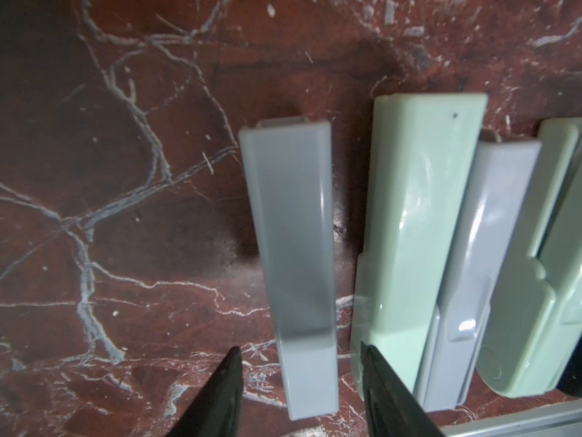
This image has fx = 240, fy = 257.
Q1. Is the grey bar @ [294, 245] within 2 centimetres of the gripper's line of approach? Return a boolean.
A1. false

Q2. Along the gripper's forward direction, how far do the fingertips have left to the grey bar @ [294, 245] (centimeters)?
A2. about 1.1 centimetres

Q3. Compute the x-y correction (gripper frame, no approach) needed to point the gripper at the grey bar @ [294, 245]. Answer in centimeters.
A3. left by 0.3 centimetres and up by 4.1 centimetres

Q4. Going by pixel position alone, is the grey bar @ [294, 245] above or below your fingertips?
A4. above

